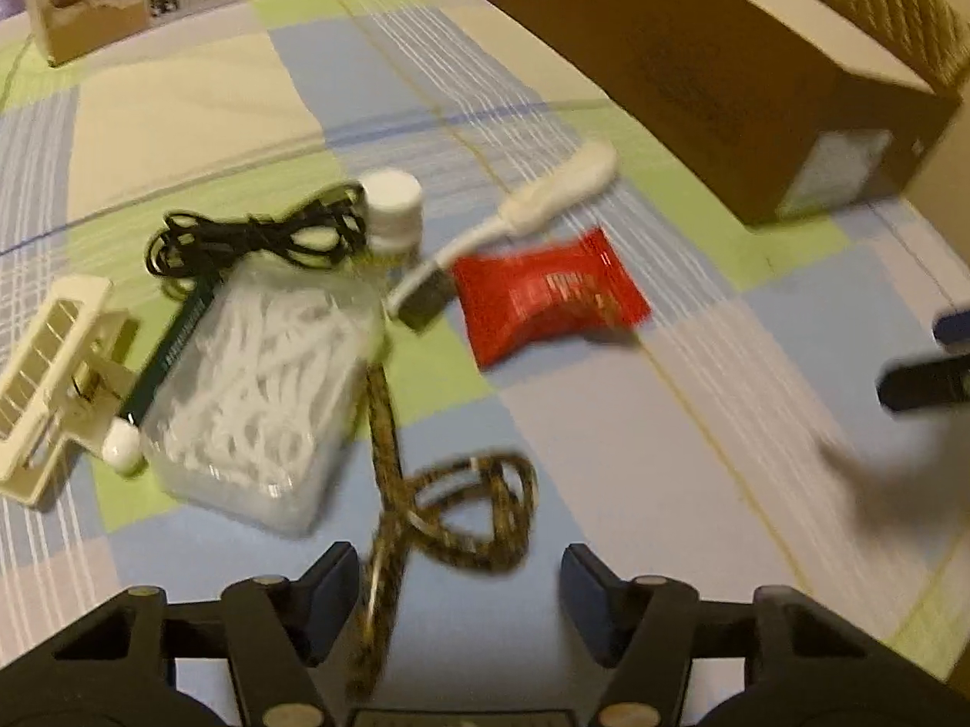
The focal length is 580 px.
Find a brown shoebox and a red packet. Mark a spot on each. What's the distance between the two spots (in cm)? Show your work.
Brown shoebox: at (796, 117), depth ~ 23.1 cm
Red packet: at (573, 287), depth ~ 21.1 cm
Offset across the image ~ 16.7 cm
Depth offset = 23.1 - 21.1 = 2.0 cm
Distance = sqrt(offset across the image**2 + depth offset**2) = sqrt(16.7**2 + 2.0**2) = 16.8 cm
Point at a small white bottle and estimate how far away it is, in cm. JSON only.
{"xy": [394, 193], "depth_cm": 19.4}
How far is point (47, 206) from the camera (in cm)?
23.4
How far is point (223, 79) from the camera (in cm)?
30.4
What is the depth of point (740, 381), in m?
0.23
